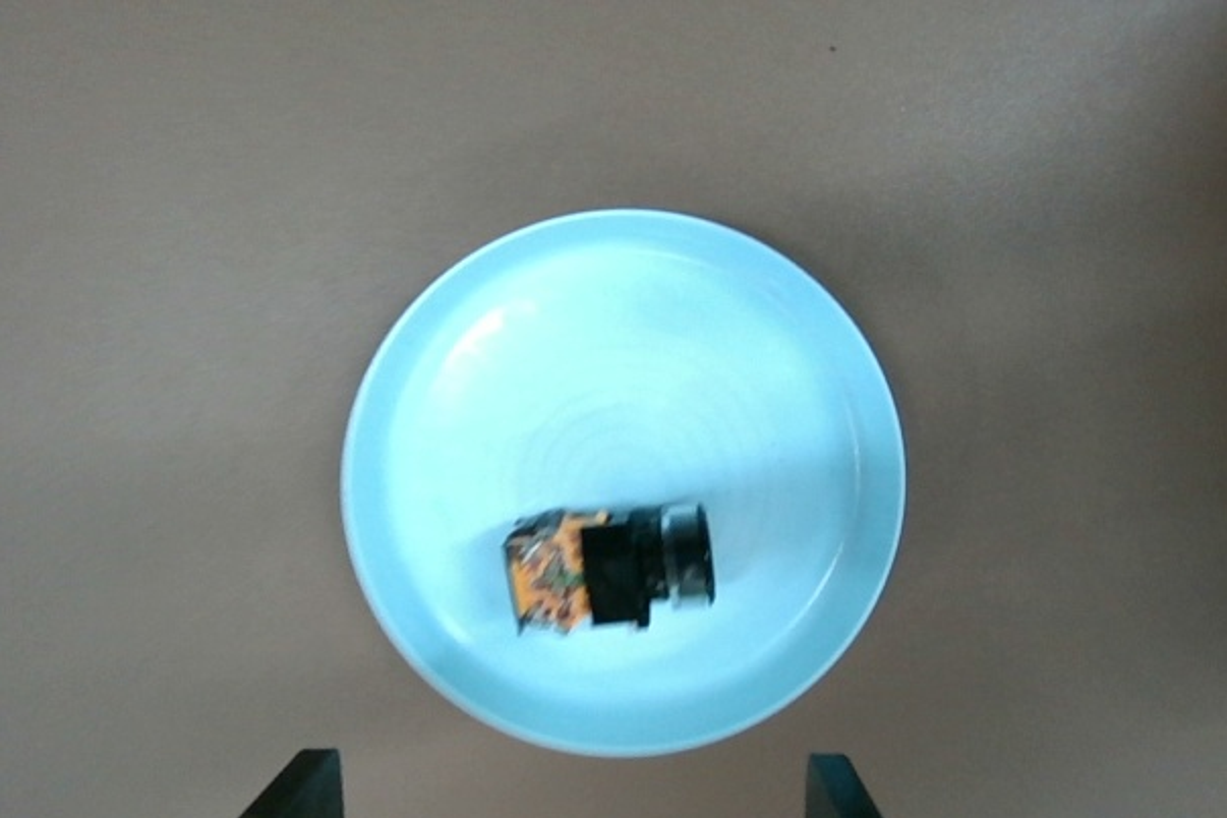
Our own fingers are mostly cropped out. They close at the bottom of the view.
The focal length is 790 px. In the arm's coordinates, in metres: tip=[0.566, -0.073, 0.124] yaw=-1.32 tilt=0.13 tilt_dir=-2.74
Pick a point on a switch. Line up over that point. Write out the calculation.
Switch: at (609, 570)
Going straight down, the gripper lands at: (585, 625)
Gap right in the picture ≈ 0.008 m
Gap up in the picture ≈ 0.019 m
Picture right, in the arm's axes = (cos(yaw), sin(yaw)) = (cos(-1.32), sin(-1.32)) = (0.248, -0.969)
Picture up, in the arm's axes = (-sin(yaw), cos(yaw)) = (0.969, 0.248)
Move = gap right * picture right + gap up * picture up = 0.008 * (0.248, -0.969) + 0.019 * (0.969, 0.248) = (0.020, -0.003) m
New position = tip + move = (0.566, -0.073) + (0.020, -0.003) = (0.586, -0.076) m
Length of the move = sqrt(0.020^2 + (-0.003)^2) = 0.02022 m
Already lined up (within 0.02 m)? 0.02022 >= 0.02, so no
